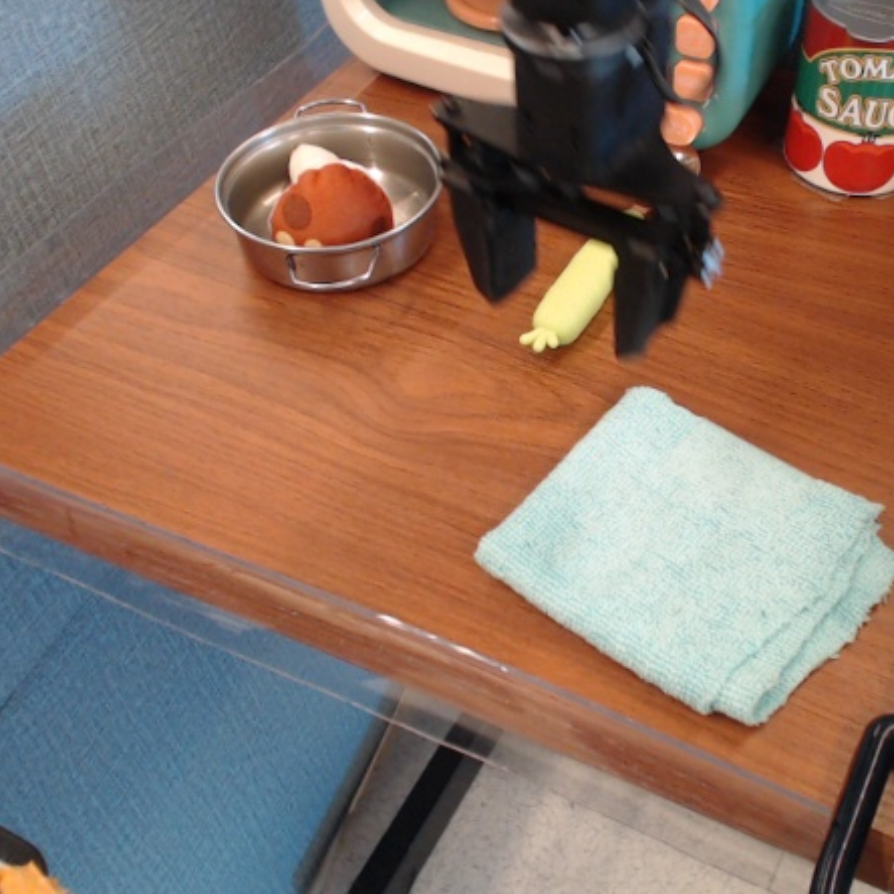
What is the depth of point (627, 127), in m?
0.367
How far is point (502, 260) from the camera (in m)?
0.415
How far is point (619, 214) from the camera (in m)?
0.381
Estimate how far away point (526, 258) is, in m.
0.429
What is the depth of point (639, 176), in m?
0.364
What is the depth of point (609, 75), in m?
0.345
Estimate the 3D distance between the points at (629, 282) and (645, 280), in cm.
0.7
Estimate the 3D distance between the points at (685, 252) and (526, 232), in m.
0.076
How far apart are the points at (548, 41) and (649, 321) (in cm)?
9.3
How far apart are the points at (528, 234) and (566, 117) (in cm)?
7.8
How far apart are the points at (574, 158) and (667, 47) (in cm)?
4.6
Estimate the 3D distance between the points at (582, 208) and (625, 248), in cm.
2.4
